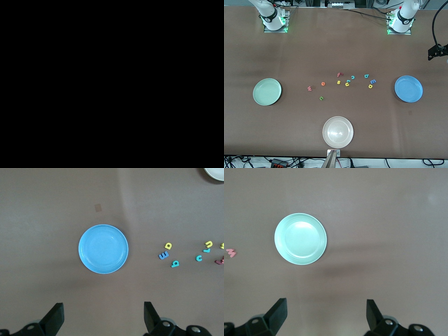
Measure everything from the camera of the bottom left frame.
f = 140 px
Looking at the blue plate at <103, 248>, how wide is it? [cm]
about 19.8 cm
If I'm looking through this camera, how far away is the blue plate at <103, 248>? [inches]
about 21.9 in
